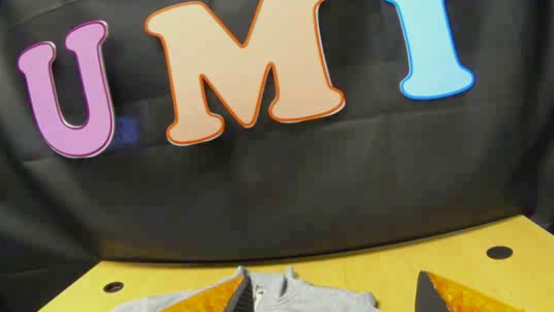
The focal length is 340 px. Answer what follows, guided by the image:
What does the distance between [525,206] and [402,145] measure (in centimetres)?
43.4

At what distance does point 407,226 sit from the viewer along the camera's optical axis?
2.322 feet

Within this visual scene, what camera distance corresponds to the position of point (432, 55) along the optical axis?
63.8cm

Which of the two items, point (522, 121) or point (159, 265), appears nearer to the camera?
point (522, 121)

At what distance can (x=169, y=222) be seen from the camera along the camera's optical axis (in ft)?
2.407

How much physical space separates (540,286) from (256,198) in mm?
610

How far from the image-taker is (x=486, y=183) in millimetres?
679

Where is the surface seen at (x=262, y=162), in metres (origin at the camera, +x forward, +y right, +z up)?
(0.712, -0.032, -0.015)

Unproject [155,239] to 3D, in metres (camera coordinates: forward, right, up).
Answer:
(0.746, -0.298, -0.228)

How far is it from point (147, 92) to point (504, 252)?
0.852 meters

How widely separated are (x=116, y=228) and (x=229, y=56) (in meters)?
0.537

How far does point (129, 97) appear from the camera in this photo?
0.672 meters

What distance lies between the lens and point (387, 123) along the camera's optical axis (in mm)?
671

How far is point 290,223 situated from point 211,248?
200 millimetres

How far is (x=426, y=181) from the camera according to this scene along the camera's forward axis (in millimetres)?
682

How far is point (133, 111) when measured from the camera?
67.8 centimetres

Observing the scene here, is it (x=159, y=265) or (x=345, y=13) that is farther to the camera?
(x=159, y=265)

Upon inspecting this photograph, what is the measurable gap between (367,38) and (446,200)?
45.5 cm

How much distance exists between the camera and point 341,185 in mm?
702

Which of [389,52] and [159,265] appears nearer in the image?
[389,52]

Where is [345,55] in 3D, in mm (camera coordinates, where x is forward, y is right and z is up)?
(657, 139, 239)
